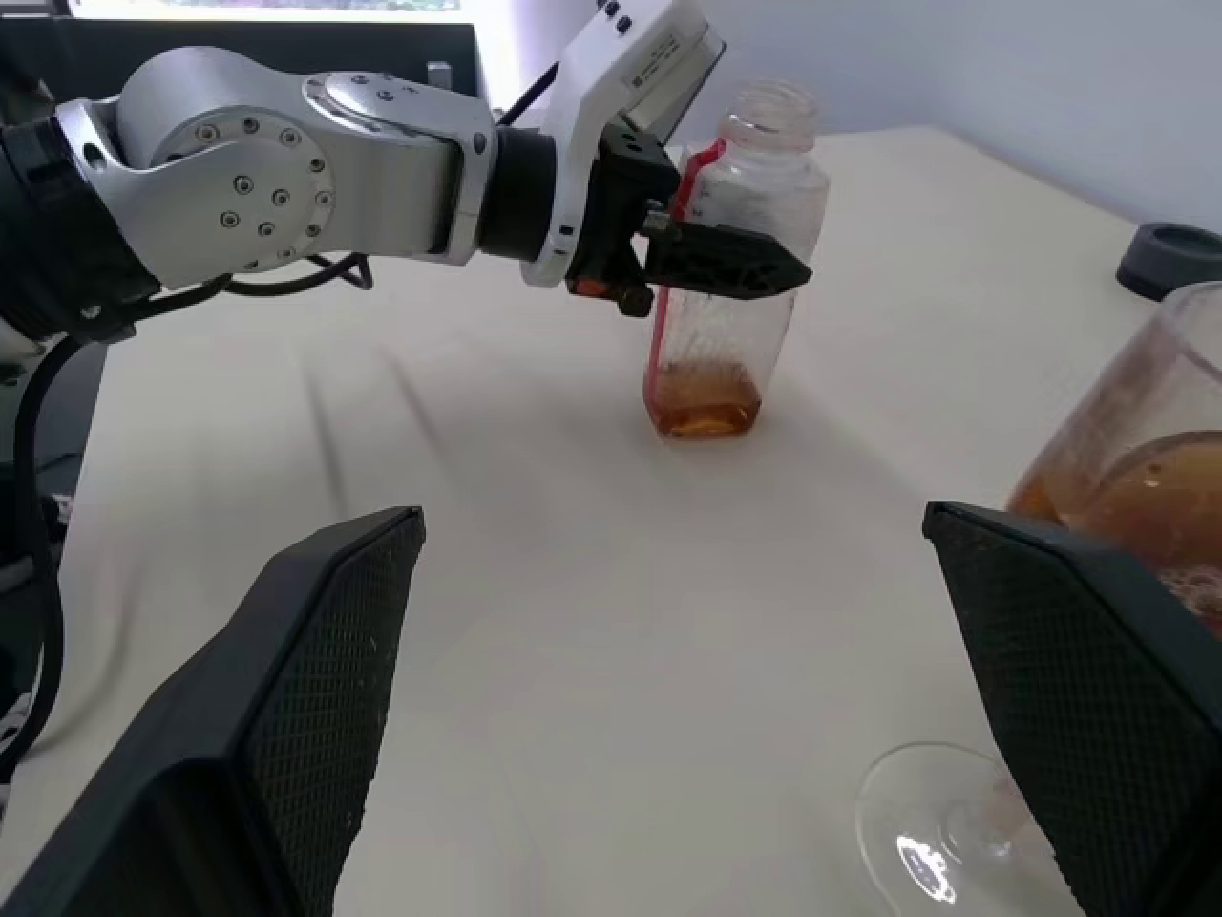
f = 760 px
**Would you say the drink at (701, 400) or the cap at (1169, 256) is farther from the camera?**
cap

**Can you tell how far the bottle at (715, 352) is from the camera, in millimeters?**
359

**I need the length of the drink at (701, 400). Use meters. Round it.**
0.06

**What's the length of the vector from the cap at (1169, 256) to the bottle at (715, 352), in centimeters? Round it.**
41

